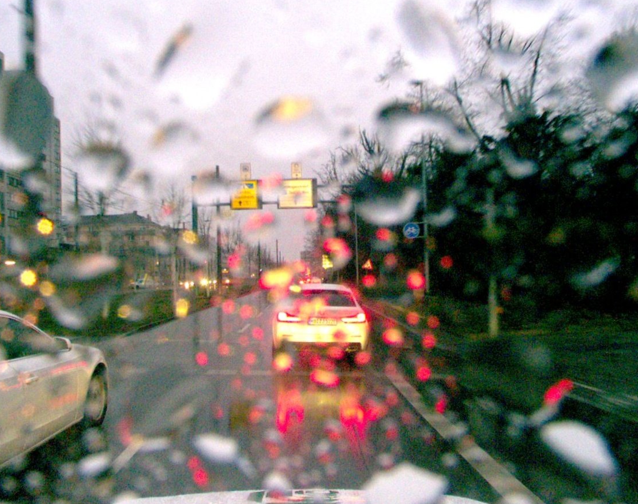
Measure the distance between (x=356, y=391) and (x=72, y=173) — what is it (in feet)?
42.5

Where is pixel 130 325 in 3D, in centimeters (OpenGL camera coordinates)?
(-599, -232, -1734)

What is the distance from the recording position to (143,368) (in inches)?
386

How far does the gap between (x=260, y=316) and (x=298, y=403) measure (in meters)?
1.62

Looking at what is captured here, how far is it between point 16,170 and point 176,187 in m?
20.9

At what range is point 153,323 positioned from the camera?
61.8 feet

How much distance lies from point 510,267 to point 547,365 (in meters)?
6.78

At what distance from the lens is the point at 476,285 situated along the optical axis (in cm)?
1765

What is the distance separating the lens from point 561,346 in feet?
41.3

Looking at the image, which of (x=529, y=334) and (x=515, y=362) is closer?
(x=515, y=362)

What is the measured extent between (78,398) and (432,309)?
563 inches

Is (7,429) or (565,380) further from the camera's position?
(565,380)

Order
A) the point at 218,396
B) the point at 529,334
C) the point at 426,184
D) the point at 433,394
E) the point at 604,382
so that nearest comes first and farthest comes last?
the point at 433,394
the point at 604,382
the point at 529,334
the point at 426,184
the point at 218,396

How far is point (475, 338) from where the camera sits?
14.5 metres

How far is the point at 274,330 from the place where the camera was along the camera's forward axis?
9.74m

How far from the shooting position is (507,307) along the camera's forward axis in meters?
16.6

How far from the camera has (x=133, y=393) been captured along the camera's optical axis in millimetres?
7651

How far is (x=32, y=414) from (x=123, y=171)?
15.6 meters

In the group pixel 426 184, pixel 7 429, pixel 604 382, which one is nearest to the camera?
pixel 7 429

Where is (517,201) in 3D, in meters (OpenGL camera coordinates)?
(9.79, 2.42, -28.55)

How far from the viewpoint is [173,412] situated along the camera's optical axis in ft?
21.5

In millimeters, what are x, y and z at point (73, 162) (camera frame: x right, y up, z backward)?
(-7675, 2735, -17173)

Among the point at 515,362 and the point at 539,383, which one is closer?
the point at 539,383
